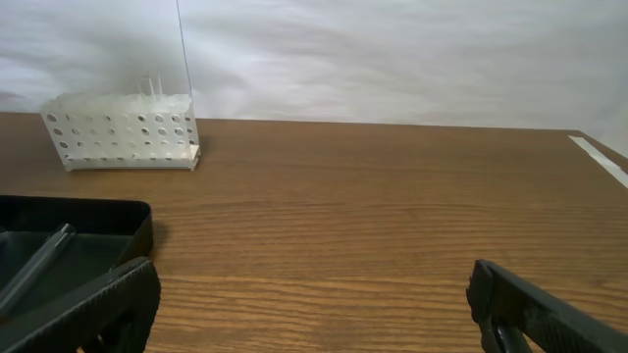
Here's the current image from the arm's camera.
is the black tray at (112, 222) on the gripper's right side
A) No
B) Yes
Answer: A)
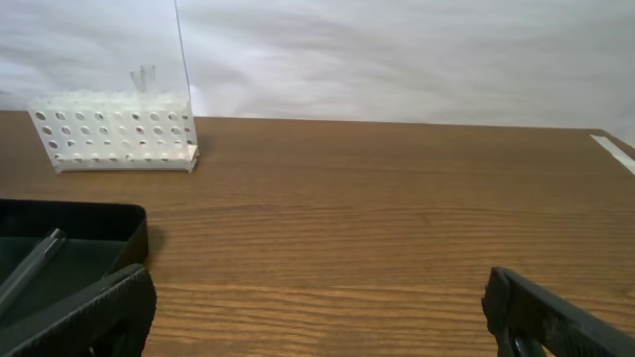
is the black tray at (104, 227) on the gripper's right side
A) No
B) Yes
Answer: A)
